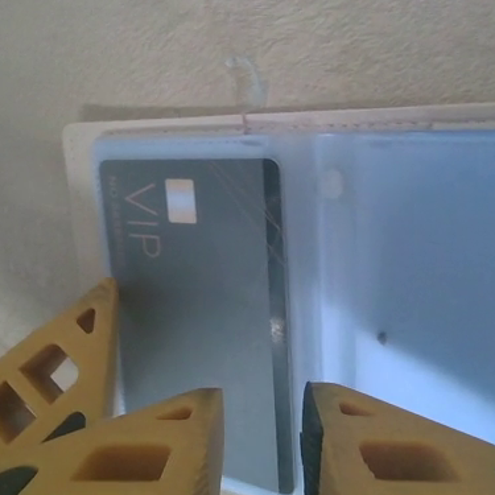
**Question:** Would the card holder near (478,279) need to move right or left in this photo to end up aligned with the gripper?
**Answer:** left

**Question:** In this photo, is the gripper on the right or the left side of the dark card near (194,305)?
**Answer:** right

